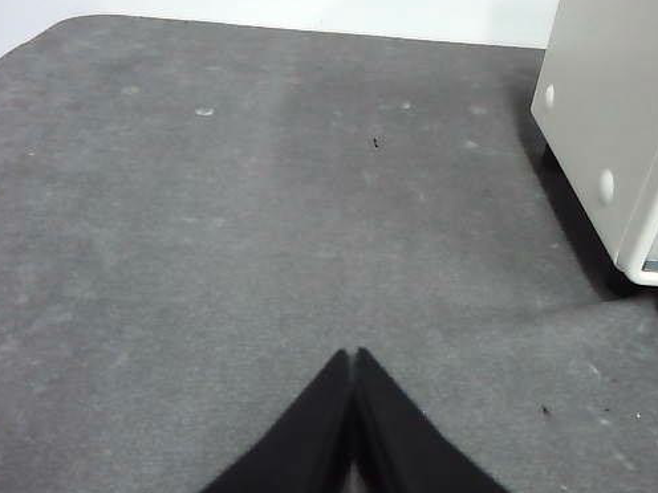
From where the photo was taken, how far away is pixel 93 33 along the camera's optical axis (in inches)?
25.30

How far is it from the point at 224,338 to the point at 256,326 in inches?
0.66

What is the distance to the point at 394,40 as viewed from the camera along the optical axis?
0.684m

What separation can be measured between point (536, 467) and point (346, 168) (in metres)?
0.250

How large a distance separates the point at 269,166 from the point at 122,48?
284mm

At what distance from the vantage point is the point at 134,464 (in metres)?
0.236

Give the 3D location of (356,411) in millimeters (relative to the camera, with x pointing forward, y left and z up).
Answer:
(108, -5, -29)

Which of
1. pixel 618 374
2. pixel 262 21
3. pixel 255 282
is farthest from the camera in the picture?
pixel 262 21

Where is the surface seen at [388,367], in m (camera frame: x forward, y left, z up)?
(0.281, -0.027, -0.056)

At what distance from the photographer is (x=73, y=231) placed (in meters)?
0.355

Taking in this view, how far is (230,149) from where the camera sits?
0.448m

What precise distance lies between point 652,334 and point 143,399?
24.9 cm

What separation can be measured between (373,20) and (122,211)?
1.407 ft

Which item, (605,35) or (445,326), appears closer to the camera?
(445,326)

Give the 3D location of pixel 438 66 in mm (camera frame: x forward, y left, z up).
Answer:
(621, -115, 189)

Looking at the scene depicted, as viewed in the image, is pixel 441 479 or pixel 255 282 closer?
pixel 441 479

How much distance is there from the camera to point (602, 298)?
1.080ft

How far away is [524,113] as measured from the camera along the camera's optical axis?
1.752 ft

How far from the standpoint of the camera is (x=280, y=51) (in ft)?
2.086

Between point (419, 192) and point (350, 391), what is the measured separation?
12.56 inches

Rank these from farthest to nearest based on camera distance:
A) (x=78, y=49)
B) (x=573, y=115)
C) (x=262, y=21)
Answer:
(x=262, y=21)
(x=78, y=49)
(x=573, y=115)

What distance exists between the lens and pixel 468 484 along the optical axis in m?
0.073

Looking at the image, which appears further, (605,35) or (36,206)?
(36,206)
